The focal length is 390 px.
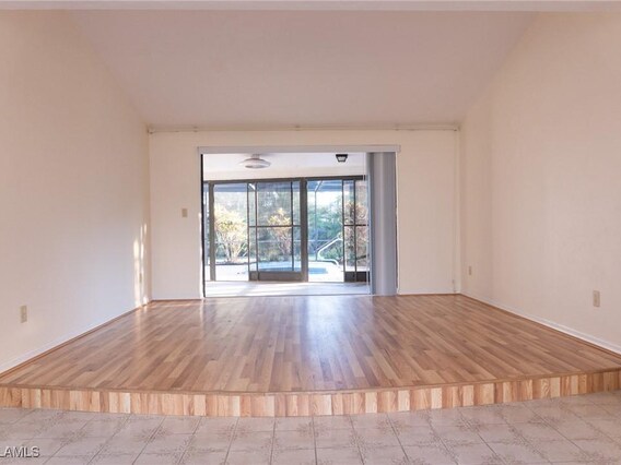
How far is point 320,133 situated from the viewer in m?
5.18

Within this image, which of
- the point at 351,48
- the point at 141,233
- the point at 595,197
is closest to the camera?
the point at 595,197

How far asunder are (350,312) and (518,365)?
2.00 meters

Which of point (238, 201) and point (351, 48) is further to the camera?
point (238, 201)

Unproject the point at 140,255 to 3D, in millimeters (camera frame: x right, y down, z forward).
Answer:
(-2106, 291, 4831)

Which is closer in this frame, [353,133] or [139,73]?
[139,73]

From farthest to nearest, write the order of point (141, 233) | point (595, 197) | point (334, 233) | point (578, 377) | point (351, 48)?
1. point (334, 233)
2. point (141, 233)
3. point (351, 48)
4. point (595, 197)
5. point (578, 377)

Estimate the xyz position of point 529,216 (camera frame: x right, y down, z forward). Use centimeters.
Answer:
(211, -15, 373)

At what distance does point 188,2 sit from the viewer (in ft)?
7.40

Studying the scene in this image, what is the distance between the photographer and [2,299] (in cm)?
259

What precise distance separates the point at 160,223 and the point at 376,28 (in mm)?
3553

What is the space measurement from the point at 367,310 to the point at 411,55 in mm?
2794

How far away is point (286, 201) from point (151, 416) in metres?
6.32

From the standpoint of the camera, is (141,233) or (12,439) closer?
(12,439)

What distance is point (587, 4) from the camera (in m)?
2.33

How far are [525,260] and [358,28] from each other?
109 inches

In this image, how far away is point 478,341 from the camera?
3123 millimetres

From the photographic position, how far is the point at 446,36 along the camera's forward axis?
3805mm

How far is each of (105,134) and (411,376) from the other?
3725 millimetres

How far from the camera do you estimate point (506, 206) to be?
411cm

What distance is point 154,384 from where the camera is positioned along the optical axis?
93.2 inches

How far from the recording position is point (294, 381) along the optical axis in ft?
7.79

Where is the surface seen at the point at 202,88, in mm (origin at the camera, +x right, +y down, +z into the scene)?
(-1222, -1631, 4417)
